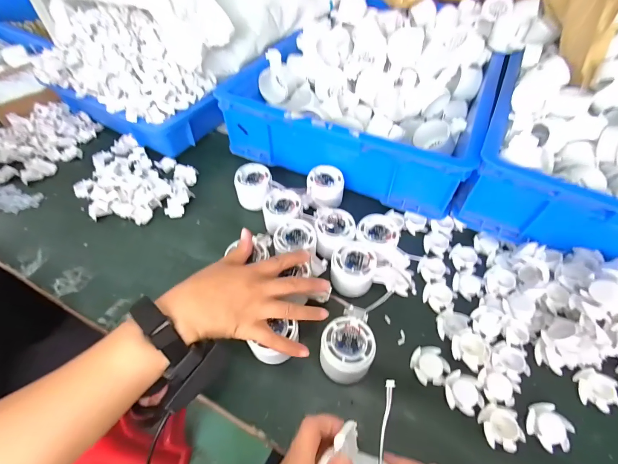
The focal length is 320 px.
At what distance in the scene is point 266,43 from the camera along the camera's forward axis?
0.631m

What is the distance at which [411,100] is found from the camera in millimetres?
601

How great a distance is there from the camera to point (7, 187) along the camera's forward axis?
0.555m

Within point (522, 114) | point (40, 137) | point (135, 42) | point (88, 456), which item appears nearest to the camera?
point (522, 114)

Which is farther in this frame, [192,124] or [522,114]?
[192,124]

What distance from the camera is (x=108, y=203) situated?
518mm

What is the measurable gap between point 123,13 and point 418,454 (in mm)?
821

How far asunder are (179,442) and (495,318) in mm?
870

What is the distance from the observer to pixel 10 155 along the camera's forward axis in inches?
23.55

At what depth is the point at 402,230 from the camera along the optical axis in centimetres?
50.3

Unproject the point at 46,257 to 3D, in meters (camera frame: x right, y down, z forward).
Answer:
(-0.383, 0.037, 0.472)

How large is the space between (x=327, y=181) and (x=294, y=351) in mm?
273

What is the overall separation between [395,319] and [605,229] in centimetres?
27.3

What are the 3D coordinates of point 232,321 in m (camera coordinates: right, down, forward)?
(-0.080, 0.093, 0.338)

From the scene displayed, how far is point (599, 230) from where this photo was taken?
39.6 cm

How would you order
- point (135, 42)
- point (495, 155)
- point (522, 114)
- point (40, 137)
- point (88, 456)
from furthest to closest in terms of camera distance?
point (88, 456)
point (40, 137)
point (135, 42)
point (522, 114)
point (495, 155)

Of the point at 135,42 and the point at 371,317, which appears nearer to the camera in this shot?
the point at 371,317

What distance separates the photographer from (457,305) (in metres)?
0.437

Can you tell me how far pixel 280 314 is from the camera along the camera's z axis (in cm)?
35.1

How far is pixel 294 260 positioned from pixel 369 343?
0.428 feet

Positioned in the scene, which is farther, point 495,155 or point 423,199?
point 423,199

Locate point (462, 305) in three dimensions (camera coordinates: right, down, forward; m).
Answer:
(0.207, 0.099, 0.435)

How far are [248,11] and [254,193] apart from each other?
1.151 feet
